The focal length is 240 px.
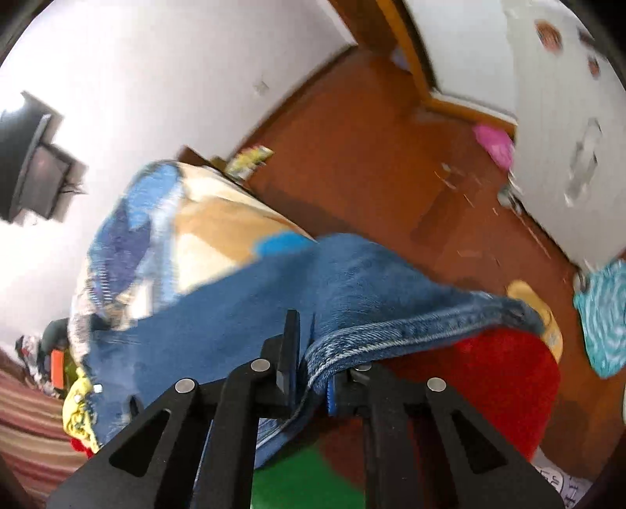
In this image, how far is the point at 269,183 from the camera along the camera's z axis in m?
1.18

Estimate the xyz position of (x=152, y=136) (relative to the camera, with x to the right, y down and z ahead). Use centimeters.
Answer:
(-90.4, -71.7, 107.7)

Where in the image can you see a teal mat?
(603,313)

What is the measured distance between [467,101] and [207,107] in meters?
1.37

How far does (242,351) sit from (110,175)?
4.980ft

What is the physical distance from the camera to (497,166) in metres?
0.60

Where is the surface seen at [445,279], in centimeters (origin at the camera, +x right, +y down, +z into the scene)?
(39.7, 6.1, 60.8)

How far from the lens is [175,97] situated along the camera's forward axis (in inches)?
40.23

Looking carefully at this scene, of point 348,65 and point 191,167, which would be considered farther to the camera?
point 348,65

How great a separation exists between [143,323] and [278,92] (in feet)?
5.47

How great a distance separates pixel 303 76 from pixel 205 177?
1432 millimetres

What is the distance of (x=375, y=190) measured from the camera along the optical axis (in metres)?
0.84

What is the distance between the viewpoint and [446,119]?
76.3 centimetres

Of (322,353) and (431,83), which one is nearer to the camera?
(322,353)

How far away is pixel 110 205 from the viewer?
1116 mm

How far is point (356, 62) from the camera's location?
51.06 inches

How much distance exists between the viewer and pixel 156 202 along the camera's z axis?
0.55m

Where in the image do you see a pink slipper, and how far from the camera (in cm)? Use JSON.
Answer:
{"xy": [495, 143], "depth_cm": 58.6}

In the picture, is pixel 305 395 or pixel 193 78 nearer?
pixel 305 395
